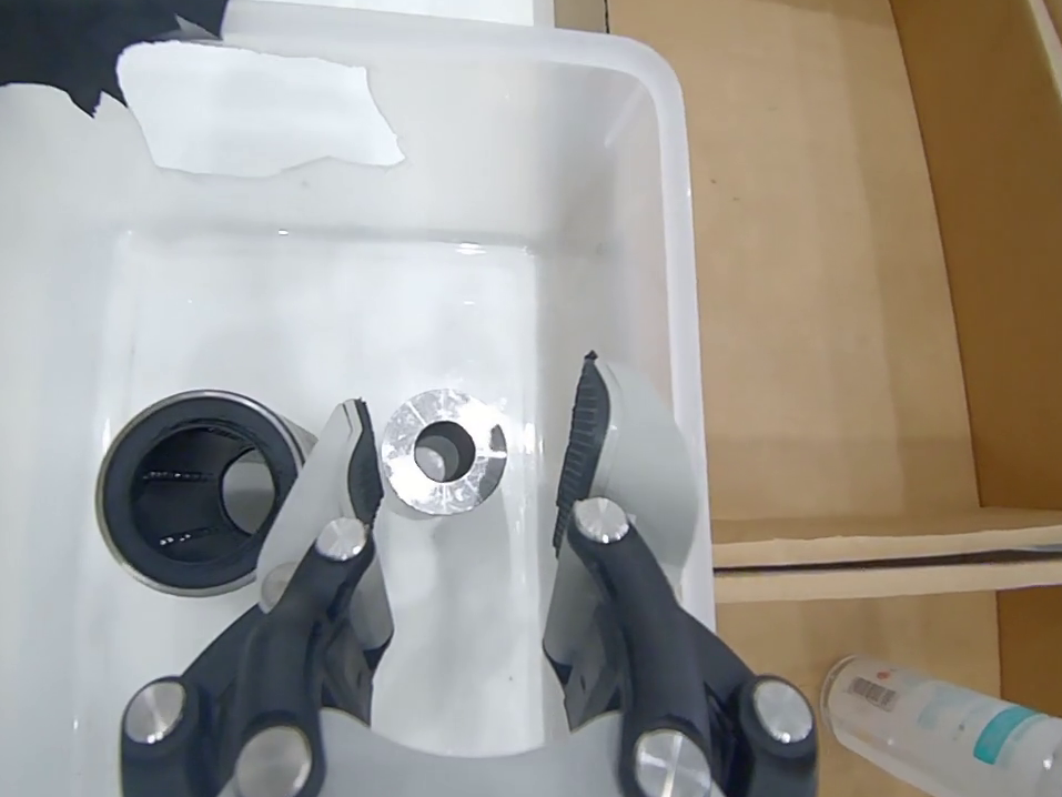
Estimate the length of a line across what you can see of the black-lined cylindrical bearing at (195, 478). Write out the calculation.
Physical size ≈ 5.1 cm
Edge pixels: (147, 585), (234, 393)
Apparent size = √((234 - 147)² + (585 - 393)²) = 211 px
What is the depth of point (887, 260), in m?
0.26
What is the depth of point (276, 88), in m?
0.14
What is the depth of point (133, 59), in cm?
13.0
